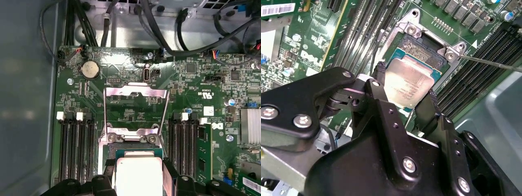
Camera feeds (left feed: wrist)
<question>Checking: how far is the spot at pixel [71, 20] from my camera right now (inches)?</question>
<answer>8.3 inches</answer>
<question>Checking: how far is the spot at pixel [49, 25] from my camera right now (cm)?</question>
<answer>17.2 centimeters</answer>
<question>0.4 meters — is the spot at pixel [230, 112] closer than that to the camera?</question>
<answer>yes</answer>
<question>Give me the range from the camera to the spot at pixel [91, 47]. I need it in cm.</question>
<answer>19.6 centimeters</answer>
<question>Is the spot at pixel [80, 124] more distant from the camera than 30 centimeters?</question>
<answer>no</answer>
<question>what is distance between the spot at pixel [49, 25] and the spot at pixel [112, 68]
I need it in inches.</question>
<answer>3.2 inches</answer>
